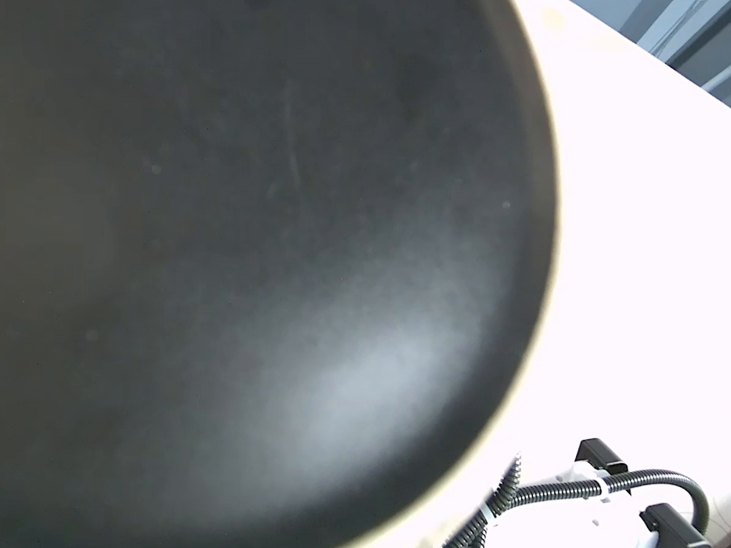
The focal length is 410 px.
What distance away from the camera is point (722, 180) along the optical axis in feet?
2.26

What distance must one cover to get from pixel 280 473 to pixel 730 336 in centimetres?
82.2

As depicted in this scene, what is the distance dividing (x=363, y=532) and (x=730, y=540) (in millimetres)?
846

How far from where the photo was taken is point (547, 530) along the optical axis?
31.1 cm

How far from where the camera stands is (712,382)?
0.69m

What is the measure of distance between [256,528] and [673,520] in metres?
0.37

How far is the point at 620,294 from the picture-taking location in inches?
27.94

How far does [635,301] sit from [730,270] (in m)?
0.13

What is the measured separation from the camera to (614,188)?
2.335ft

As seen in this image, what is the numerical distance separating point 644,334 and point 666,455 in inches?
6.56

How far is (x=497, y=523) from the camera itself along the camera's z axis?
0.996 ft

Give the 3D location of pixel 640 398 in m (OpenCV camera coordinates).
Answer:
(0.413, 0.174, 0.704)

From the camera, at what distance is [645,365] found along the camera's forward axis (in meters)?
0.70

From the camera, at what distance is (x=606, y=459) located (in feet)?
1.22

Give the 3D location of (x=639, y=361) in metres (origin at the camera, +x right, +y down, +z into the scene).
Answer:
(0.414, 0.121, 0.705)

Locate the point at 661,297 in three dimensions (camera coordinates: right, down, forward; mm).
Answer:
(448, 29, 701)

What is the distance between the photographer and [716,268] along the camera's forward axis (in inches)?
27.15

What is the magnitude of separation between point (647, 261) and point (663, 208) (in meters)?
0.08
